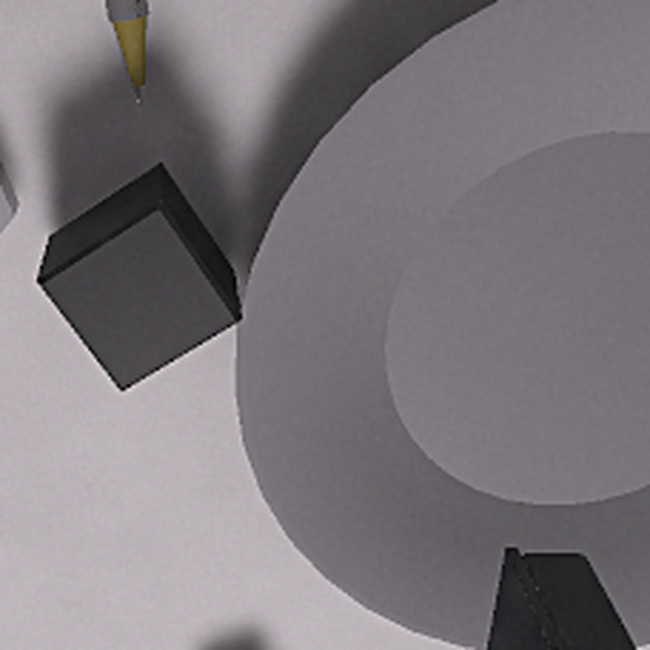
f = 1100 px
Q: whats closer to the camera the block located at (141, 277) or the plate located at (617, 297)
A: The block.
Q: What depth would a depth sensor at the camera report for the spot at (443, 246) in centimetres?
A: 26.7 centimeters.
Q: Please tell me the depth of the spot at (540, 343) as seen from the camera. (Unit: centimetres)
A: 28.1 centimeters.
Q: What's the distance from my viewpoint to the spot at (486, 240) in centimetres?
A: 26.8 centimeters.
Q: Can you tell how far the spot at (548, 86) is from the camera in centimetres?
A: 24.9 centimeters.
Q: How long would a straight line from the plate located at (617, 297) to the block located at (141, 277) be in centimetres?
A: 11.9 centimeters.
